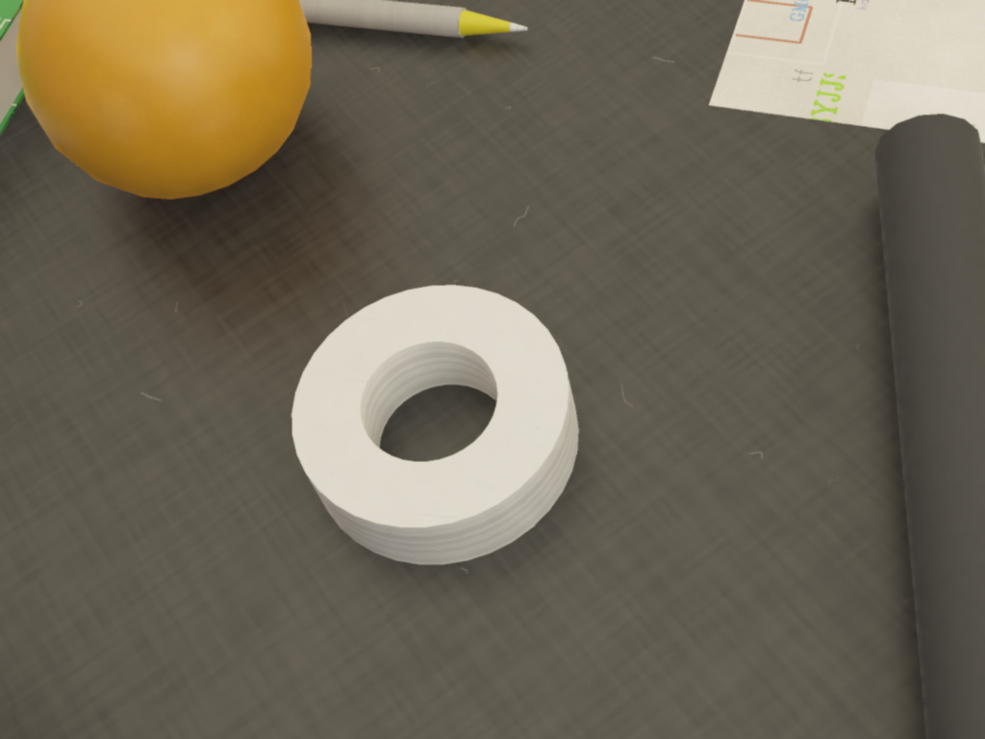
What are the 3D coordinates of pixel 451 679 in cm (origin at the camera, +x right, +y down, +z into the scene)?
(-0.9, 6.7, 31.4)

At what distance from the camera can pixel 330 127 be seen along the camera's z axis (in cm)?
40.9

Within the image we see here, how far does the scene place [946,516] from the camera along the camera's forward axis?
290mm

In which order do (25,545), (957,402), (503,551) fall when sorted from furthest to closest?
1. (25,545)
2. (503,551)
3. (957,402)

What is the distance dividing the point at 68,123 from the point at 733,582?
19.6 cm

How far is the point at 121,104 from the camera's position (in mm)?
352

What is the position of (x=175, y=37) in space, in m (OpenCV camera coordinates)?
(-0.076, -0.080, 0.349)

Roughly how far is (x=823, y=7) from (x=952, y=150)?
83mm

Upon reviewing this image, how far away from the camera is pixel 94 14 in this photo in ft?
1.146

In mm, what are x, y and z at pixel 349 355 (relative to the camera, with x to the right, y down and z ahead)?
(-34, -3, 342)

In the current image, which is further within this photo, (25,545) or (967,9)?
(967,9)

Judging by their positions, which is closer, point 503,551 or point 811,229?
point 503,551

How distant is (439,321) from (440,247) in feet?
0.137

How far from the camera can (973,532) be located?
285mm

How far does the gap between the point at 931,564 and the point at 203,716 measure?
0.158 m

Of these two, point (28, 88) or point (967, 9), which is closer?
point (28, 88)

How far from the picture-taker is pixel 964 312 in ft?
1.025

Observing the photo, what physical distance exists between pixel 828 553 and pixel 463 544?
0.261ft

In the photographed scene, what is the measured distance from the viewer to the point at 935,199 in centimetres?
32.9

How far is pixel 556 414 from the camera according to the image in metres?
0.323

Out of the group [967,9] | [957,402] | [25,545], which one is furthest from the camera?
[967,9]

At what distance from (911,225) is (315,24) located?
193 mm

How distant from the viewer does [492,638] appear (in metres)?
0.318
